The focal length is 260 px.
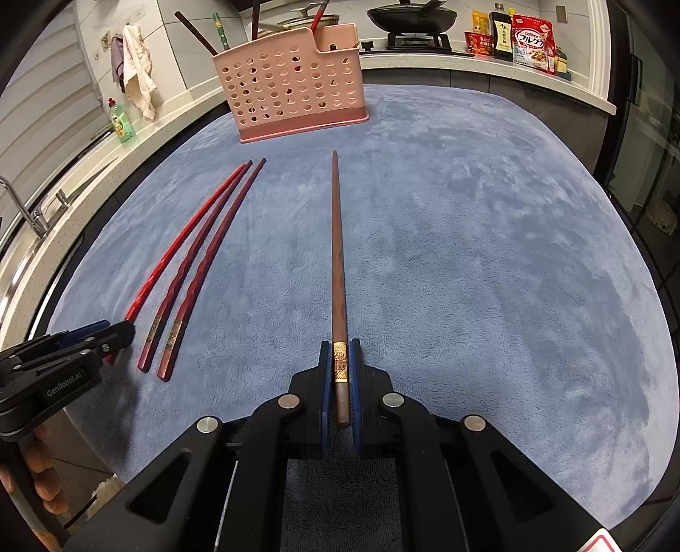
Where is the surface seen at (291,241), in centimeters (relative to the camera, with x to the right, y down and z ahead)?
(-3.4, -3.0, 17.6)

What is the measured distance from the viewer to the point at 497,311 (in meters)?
0.12

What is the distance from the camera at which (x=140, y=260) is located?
0.657ft

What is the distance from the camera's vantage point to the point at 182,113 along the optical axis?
1.542ft

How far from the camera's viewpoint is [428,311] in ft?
0.43

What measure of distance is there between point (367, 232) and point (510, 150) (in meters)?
0.21

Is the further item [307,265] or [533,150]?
[533,150]

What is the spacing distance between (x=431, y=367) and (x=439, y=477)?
71 millimetres

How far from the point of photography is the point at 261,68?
0.23m

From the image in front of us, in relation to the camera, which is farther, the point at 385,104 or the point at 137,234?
the point at 385,104

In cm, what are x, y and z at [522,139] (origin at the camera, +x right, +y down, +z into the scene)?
(22.9, -18.5, 23.6)

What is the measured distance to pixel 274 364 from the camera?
0.413 feet

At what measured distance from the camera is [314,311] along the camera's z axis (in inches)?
5.57

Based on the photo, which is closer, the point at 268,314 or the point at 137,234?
the point at 268,314

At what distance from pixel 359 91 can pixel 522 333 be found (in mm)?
318

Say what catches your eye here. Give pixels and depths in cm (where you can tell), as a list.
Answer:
- cereal bag [531,40]
- pink perforated utensil basket [293,80]: 24.6 cm
- brown chopstick [337,254]: 16.0 cm
- black pan [410,16]

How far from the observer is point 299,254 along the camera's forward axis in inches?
6.58

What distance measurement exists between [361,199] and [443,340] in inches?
4.80
